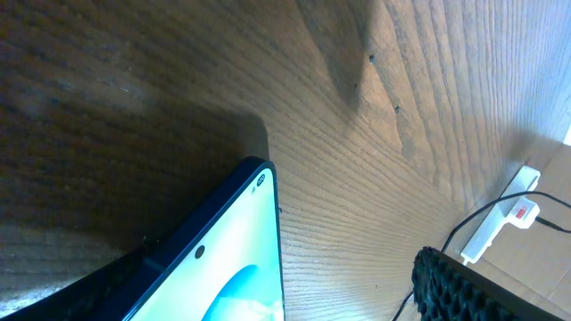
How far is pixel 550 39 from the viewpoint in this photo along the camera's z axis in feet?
0.893

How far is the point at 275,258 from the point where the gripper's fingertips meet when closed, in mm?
27

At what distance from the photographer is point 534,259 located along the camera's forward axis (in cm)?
79.9

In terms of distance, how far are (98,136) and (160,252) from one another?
0.115 feet

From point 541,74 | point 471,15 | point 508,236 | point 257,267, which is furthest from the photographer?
point 508,236

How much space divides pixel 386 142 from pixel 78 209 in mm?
142

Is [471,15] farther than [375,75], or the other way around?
[471,15]

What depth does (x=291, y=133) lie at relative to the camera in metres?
0.110

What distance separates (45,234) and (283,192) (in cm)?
7.9

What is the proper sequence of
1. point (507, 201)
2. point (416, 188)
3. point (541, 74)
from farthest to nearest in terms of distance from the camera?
point (507, 201) → point (541, 74) → point (416, 188)

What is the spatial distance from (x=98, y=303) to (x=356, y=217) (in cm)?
14.4

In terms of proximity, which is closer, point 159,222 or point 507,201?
point 159,222

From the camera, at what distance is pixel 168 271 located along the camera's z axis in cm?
7.7

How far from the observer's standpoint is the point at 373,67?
0.402 feet

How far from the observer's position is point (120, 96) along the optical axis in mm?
68

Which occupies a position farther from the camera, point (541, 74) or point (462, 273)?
point (541, 74)

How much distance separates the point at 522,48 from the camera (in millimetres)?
234

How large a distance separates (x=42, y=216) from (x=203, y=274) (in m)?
0.044

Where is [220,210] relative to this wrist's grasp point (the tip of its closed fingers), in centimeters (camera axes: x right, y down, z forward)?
(-1.9, -1.9, -0.8)

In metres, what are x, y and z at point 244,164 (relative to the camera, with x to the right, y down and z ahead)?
(-0.015, 0.001, 0.099)

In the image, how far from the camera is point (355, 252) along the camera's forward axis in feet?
0.690

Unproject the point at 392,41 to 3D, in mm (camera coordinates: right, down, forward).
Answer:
(44, -51, 123)

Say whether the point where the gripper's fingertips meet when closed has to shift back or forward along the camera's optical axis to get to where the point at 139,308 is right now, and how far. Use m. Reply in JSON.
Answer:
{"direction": "back", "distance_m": 0.023}

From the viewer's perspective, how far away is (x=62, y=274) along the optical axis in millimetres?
79

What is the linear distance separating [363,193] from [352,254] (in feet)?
0.197

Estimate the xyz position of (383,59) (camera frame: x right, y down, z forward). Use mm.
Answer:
(41, -44, 124)

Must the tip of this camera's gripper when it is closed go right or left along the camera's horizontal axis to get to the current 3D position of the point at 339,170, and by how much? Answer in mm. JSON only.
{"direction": "right", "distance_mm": 27}
